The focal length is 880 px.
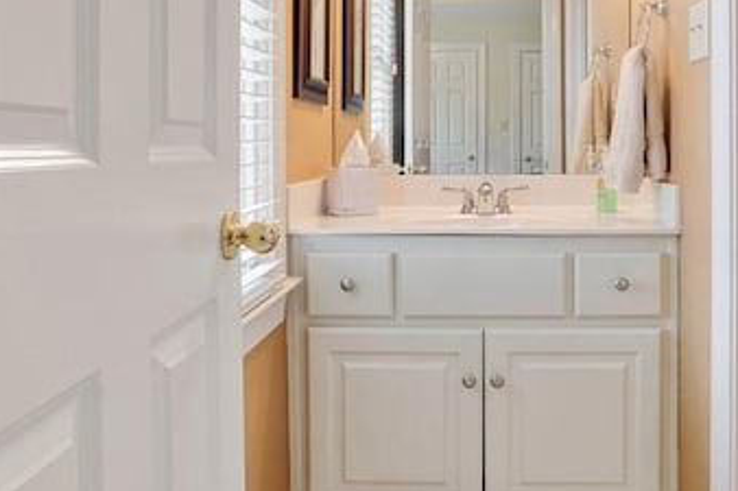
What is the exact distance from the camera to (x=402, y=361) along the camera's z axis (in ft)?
7.10

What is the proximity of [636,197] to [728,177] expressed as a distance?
3.03 ft

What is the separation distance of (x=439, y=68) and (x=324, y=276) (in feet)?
3.22

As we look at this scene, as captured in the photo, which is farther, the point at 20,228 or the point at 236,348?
the point at 236,348

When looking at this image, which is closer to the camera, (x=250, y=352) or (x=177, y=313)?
(x=177, y=313)

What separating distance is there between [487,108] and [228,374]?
6.30ft

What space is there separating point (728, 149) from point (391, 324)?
3.07 ft

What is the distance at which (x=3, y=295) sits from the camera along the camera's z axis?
56 cm

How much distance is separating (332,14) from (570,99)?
0.82m

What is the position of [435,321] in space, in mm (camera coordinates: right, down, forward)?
(165, 185, 2149)

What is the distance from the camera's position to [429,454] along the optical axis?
217 cm

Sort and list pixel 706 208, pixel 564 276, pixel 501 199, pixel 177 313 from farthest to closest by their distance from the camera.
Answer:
pixel 501 199
pixel 564 276
pixel 706 208
pixel 177 313

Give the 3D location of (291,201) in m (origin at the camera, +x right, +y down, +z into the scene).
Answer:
(-0.18, -0.11, 2.15)

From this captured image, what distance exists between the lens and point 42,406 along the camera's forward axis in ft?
2.03

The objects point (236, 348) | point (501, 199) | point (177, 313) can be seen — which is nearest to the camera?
point (177, 313)

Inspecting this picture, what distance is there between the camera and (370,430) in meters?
2.18

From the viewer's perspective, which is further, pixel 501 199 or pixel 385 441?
pixel 501 199

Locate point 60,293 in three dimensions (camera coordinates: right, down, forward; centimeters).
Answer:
(-21, 3, 63)

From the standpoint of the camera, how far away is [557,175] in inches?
109

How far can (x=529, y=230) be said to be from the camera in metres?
2.09

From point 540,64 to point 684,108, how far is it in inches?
34.5

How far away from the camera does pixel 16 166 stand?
1.89 feet

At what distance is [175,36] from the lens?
0.86 m
